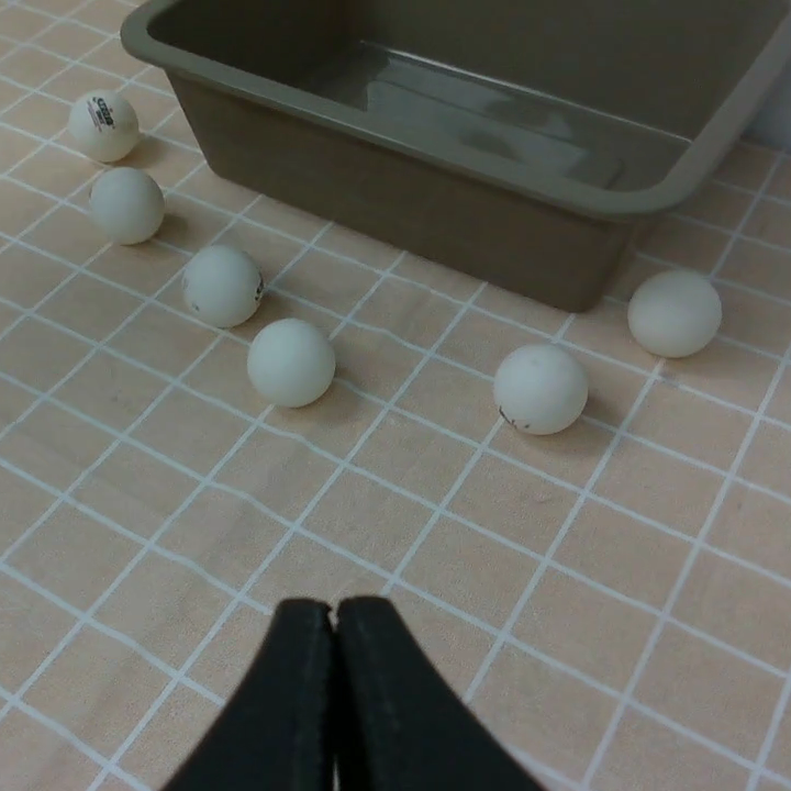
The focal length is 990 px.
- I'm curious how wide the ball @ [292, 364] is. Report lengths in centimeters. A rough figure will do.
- 4 cm.
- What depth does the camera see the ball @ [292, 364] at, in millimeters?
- 437 mm.
